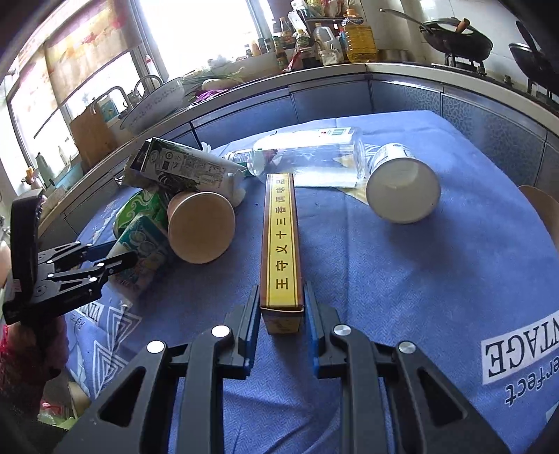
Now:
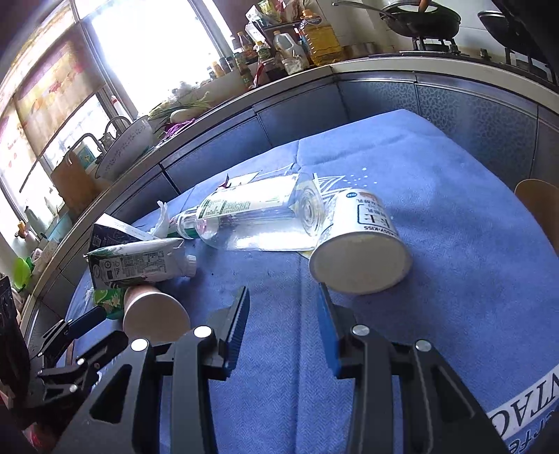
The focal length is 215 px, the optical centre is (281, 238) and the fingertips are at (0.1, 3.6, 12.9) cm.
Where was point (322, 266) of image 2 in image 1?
[375, 188]
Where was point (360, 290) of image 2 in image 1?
[397, 218]
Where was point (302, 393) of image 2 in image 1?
[352, 297]
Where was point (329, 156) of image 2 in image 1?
[365, 132]
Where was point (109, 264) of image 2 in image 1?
[170, 155]
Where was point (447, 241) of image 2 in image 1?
[462, 197]
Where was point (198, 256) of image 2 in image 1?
[246, 189]
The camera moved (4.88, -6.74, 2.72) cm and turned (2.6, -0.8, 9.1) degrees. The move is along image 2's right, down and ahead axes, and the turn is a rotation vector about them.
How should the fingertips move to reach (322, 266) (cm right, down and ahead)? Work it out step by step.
Match in image 1: (375, 188)
Lens distortion: too large to triangulate
Estimated depth ~ 13.8 cm
Right of the camera = (x - centre x) * depth / focal length = (322 - 281) * 13.8 / 215 = 2.6 cm
Down from the camera = (y - centre y) * depth / focal length = (266 - 238) * 13.8 / 215 = 1.8 cm
Offset = (right, down, depth) - fingertips = (2.6, 1.8, 13.8) - (0.1, 3.6, 12.9) = (2.5, -1.8, 0.9) cm
Between the fingers? maybe
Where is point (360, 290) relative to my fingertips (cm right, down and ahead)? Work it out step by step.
Match in image 1: (397, 218)
Lens distortion: too large to triangulate
Estimated depth ~ 15.0 cm
Right of the camera ~ 6.0 cm
Down from the camera ~ 3.9 cm
Offset = (right, down, depth) - fingertips = (6.0, 3.9, 15.0) - (0.1, 3.6, 12.9) = (5.9, 0.3, 2.1) cm
Between the fingers? no
